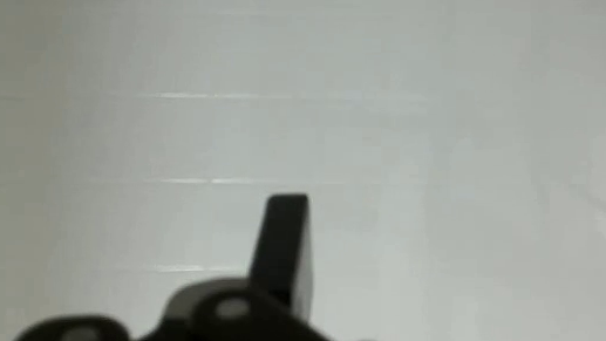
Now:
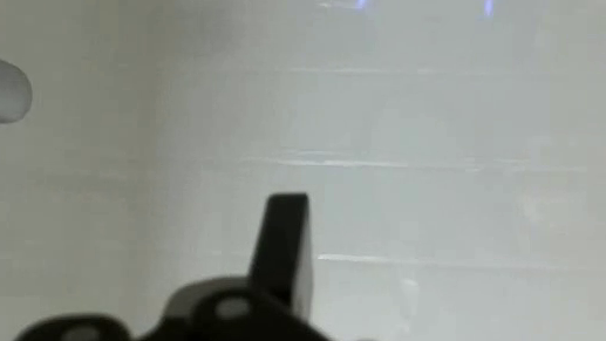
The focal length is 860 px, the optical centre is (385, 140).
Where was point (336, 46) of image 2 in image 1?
out of view
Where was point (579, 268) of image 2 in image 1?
[439, 179]
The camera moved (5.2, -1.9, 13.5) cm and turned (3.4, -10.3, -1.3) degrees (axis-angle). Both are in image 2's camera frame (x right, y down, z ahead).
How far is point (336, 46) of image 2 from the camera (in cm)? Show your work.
Same point in image 1: out of view, so can't triangulate
Estimated depth ≈ 99.1 cm
